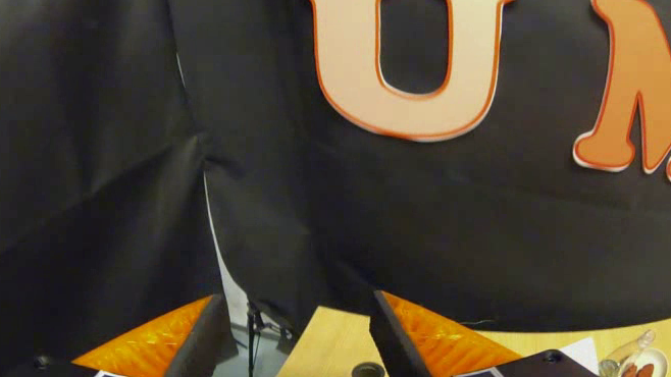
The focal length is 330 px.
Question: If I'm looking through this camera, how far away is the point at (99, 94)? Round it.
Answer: About 0.40 meters.

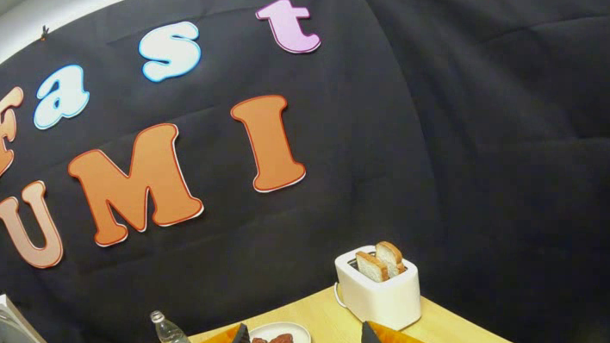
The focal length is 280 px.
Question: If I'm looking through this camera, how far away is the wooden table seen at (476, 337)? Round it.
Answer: About 0.39 meters.

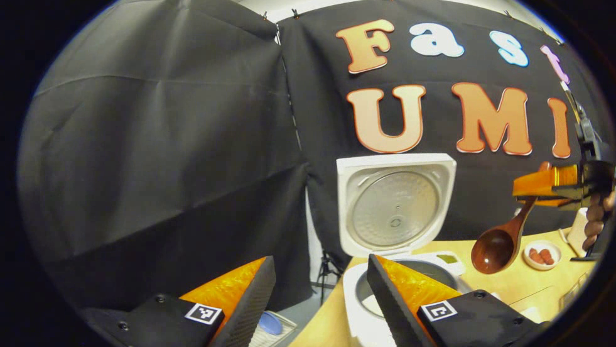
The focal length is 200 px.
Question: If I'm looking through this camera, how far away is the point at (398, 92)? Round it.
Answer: About 0.69 meters.

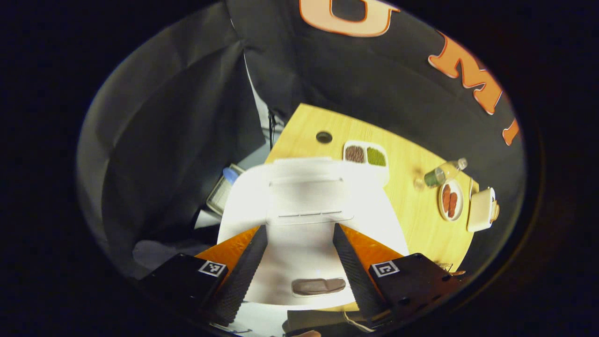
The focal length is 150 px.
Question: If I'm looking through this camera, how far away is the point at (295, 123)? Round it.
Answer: About 0.52 meters.

